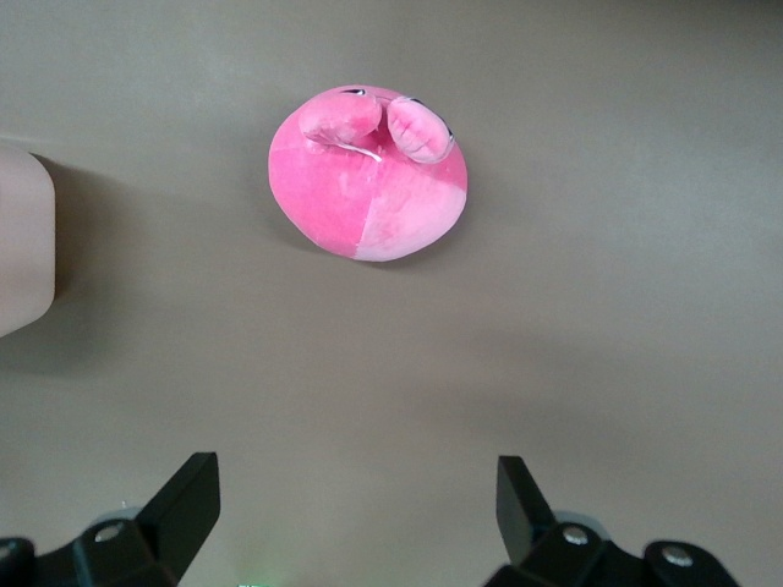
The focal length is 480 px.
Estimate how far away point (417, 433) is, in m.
0.59
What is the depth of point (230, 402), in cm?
57.8
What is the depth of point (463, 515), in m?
0.61
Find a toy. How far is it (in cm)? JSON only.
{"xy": [368, 174], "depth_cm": 38.7}
